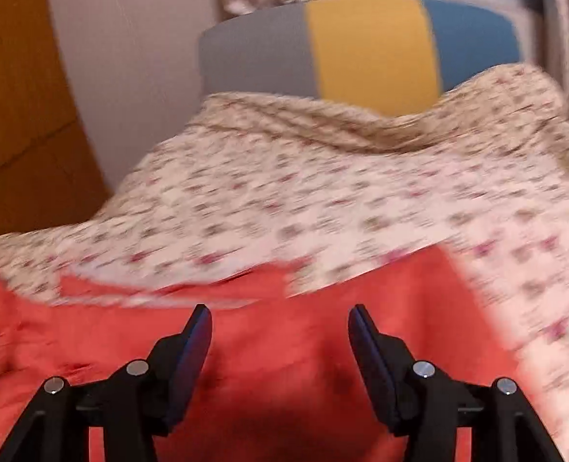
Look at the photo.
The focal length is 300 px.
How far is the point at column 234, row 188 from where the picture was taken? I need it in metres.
0.572 meters
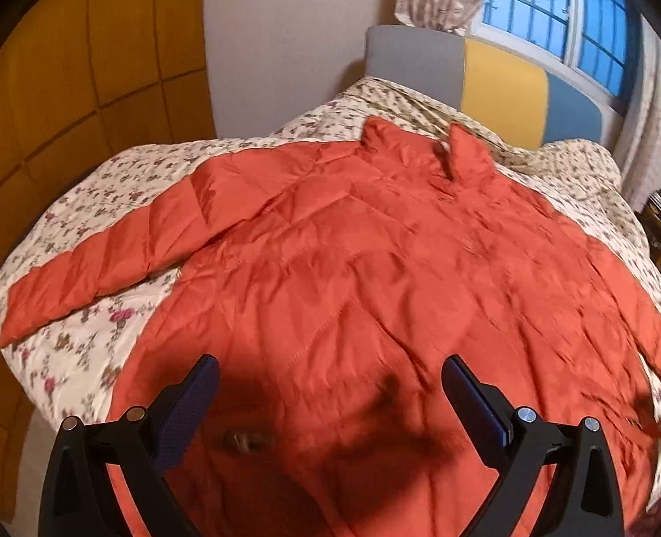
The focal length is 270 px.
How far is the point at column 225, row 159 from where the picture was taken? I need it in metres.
0.307 meters
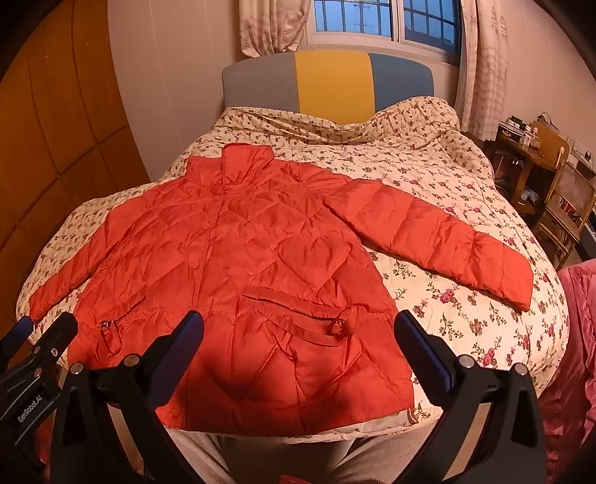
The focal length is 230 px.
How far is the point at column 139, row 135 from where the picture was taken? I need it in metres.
1.310 meters
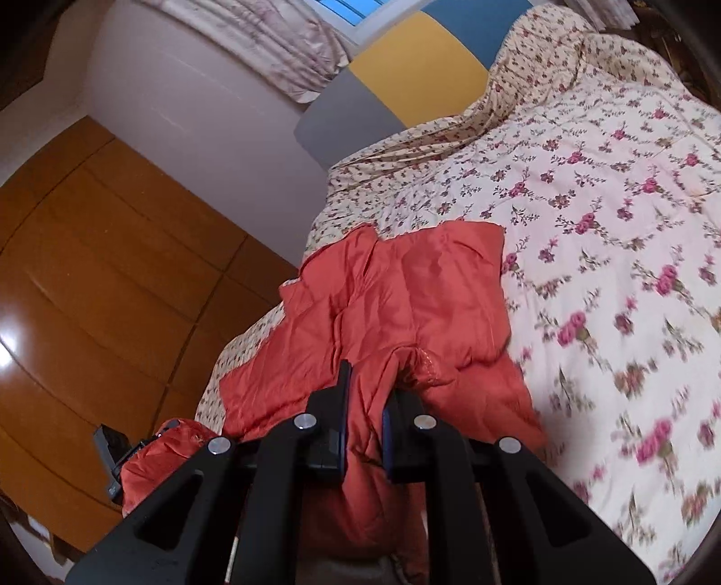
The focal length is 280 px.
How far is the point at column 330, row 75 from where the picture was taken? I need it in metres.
0.862 meters
